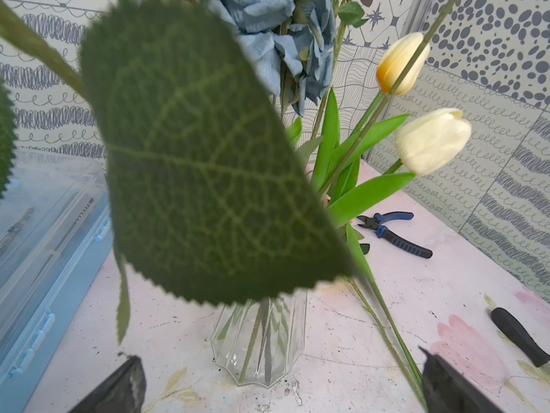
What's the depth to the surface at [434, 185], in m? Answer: 0.729 meters
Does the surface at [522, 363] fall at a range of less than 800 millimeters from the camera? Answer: Yes
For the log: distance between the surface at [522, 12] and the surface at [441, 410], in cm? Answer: 72.5 centimeters
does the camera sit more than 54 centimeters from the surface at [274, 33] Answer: No
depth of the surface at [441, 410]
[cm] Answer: 8.2 centimeters
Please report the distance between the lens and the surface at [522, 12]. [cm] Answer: 52.2 centimeters
